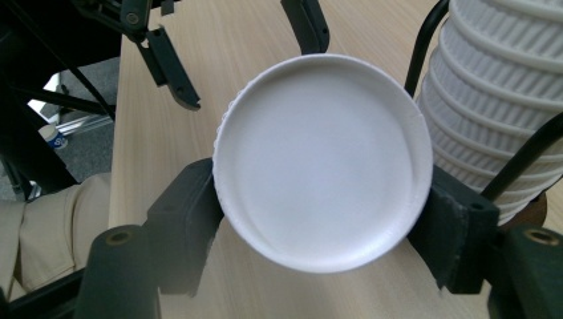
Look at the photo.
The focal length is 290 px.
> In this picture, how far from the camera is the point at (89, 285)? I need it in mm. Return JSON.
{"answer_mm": 52}
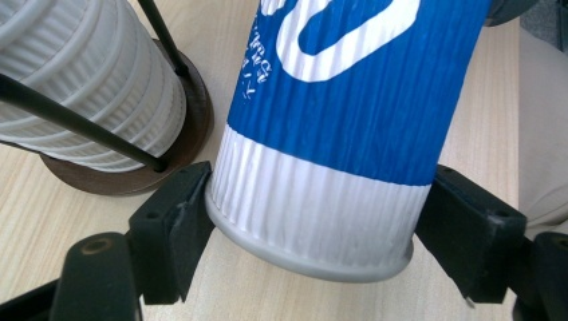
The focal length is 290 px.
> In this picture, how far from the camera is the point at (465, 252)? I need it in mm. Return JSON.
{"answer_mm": 64}
